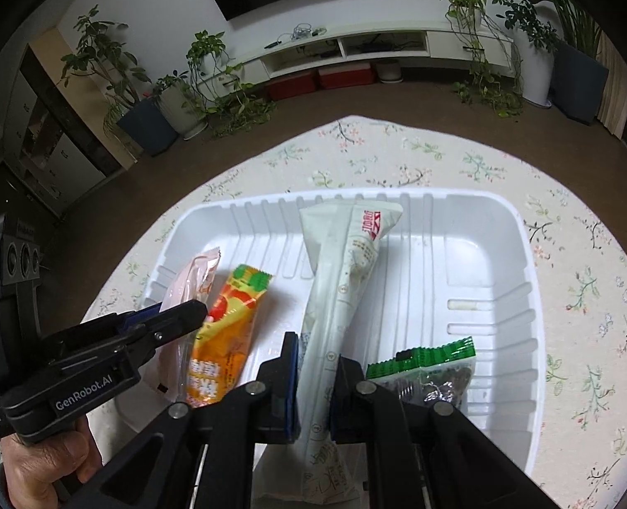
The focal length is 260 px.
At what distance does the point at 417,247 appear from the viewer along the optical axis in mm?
162

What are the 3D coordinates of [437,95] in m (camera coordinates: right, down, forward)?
(0.704, -0.929, 1.124)

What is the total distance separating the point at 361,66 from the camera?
1.29 metres

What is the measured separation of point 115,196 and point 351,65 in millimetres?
2270

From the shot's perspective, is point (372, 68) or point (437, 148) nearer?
point (437, 148)

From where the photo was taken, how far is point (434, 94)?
113.3 cm

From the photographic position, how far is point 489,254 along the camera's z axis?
13.7 centimetres

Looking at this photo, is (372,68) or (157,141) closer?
(372,68)

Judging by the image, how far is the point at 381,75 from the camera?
1317 mm

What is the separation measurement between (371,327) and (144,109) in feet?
7.38

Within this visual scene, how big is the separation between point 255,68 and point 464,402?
1821 millimetres

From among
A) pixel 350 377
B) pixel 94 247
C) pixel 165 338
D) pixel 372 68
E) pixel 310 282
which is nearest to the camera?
pixel 350 377

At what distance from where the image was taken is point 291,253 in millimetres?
190

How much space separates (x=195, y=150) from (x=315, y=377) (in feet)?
6.27

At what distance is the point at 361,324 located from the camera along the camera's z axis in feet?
0.48

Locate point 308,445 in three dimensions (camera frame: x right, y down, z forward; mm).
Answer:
(-1, 60, 64)

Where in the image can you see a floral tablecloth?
(578, 245)

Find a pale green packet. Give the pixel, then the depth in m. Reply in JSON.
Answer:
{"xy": [342, 286], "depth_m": 0.094}
